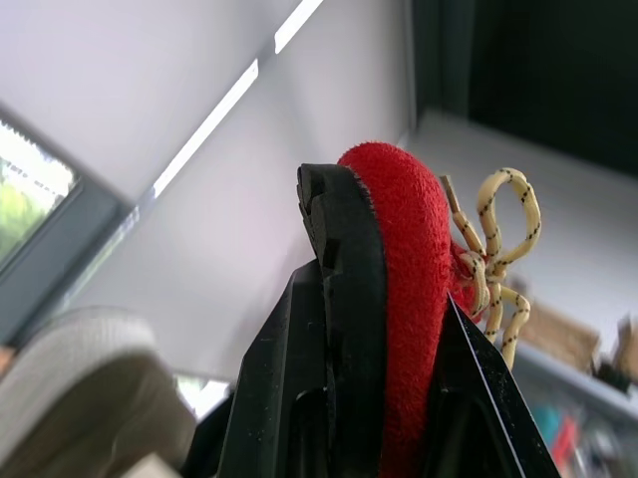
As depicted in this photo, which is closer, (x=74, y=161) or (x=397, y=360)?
(x=397, y=360)

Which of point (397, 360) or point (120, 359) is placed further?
point (120, 359)

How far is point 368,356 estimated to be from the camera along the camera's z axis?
6.1cm

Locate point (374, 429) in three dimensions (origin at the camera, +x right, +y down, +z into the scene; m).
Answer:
(0.008, 0.029, 0.061)

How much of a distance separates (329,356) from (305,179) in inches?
1.57

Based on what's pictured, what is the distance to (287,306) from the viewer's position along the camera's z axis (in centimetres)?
7.4

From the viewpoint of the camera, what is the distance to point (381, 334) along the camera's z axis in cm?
6.2

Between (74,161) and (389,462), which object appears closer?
(389,462)

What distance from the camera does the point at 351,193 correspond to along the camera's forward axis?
0.238ft

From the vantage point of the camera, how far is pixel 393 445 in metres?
0.06

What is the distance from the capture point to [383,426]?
2.40 inches

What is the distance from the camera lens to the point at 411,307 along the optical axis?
62 millimetres

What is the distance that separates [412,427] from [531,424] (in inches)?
0.67

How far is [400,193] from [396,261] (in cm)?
1.2

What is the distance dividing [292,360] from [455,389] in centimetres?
2.4

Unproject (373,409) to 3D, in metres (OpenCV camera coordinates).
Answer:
(0.008, 0.026, 0.060)

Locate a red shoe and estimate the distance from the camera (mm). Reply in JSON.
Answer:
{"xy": [410, 299], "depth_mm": 62}

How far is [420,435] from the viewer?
0.200 ft
